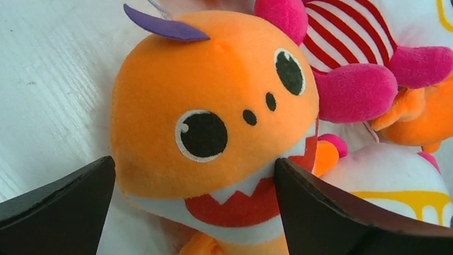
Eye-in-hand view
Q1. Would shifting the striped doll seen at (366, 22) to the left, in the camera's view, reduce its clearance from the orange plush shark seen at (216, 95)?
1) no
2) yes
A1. 2) yes

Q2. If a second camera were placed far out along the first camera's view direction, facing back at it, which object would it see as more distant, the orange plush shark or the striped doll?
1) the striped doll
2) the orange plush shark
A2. 2) the orange plush shark

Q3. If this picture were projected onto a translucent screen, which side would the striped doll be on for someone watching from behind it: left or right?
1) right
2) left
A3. 2) left

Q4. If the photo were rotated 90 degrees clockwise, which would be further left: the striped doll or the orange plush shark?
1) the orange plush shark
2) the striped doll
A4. 1) the orange plush shark

